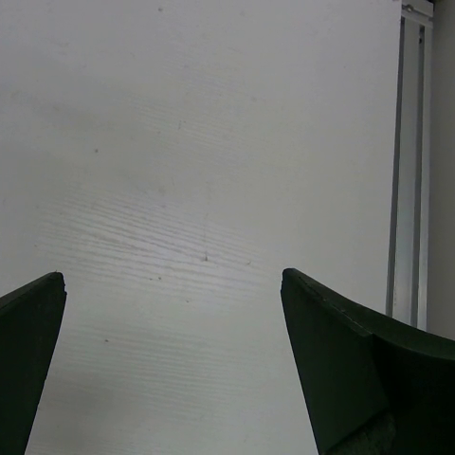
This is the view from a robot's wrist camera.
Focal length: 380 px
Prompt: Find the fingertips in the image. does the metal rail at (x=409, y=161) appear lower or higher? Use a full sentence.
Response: The metal rail at (x=409, y=161) is higher in the image.

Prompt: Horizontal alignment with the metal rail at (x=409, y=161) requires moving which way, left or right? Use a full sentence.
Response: Relative to my fingers, the metal rail at (x=409, y=161) is on my right.

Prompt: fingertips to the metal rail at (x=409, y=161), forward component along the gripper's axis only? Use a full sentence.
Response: Along where the gripper points, the separation between its tips and the metal rail at (x=409, y=161) is 0.230 metres.

